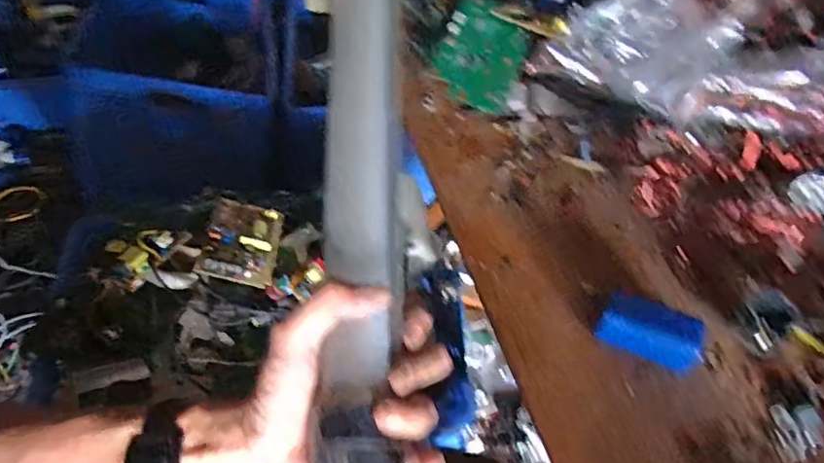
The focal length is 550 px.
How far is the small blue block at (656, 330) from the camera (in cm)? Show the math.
Edges: (599, 314), (704, 357)
Real size ≈ 8.5 cm
Size in the image = √((704 - 599)² + (357 - 314)²) = 113 px
Depth = focal length × real size / size in the image = 550 × 8.5 / 113 = 41.4 cm
